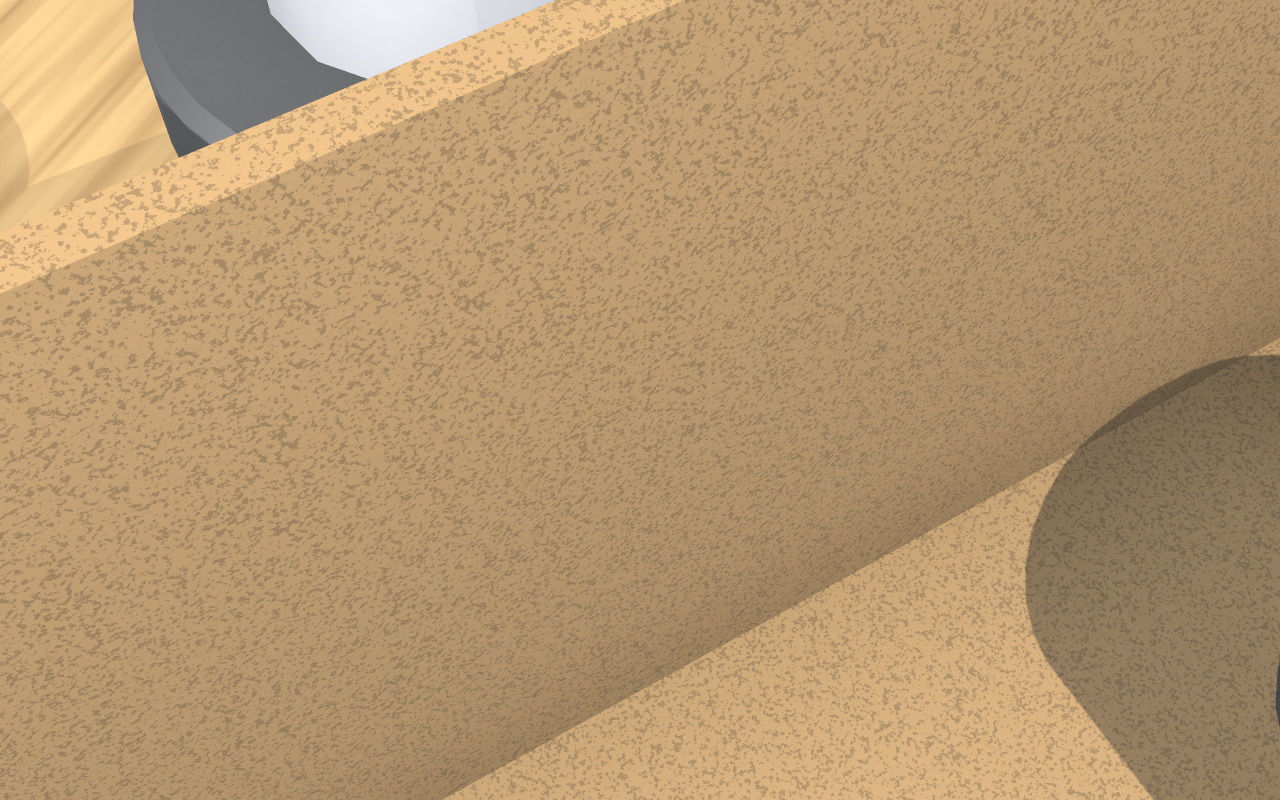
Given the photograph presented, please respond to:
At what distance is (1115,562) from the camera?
331 mm

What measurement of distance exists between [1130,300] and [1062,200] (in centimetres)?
5.0

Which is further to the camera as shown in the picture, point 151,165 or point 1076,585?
point 151,165

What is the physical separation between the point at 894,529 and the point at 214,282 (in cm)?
17.9

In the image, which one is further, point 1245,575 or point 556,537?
point 1245,575

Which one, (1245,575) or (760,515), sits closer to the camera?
(760,515)

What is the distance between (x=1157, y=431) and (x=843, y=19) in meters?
0.177

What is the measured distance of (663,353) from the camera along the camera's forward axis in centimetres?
23.2

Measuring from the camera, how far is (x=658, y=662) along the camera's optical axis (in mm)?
312

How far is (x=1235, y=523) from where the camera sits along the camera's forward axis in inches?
13.19

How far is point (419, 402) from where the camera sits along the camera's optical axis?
21.0 cm

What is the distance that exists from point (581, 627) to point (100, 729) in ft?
0.274

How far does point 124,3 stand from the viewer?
0.423 metres

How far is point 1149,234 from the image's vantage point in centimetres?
28.6

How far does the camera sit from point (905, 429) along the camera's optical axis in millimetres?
293

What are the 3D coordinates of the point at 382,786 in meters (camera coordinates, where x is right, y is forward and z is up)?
(-0.043, 0.288, -0.065)

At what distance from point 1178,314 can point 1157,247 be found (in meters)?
0.032

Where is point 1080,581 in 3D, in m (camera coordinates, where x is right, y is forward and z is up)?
(0.084, 0.329, -0.035)

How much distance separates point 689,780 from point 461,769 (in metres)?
0.041

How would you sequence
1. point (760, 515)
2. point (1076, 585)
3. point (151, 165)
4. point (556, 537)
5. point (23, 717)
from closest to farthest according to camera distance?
point (23, 717), point (556, 537), point (760, 515), point (1076, 585), point (151, 165)

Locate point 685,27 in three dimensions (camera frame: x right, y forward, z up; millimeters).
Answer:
(5, 184, 40)

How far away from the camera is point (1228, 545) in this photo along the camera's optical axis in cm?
33.2

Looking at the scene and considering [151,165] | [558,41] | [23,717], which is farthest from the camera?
[151,165]
